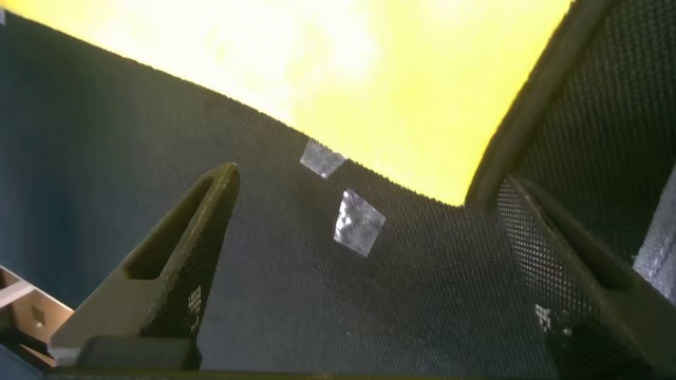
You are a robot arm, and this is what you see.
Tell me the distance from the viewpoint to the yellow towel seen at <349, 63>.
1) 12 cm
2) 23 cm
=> 1) 12 cm
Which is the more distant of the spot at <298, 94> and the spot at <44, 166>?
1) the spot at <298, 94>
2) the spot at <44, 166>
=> 2) the spot at <44, 166>
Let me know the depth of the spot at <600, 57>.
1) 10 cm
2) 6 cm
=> 1) 10 cm
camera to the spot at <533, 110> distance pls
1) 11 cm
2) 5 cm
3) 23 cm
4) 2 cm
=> 1) 11 cm
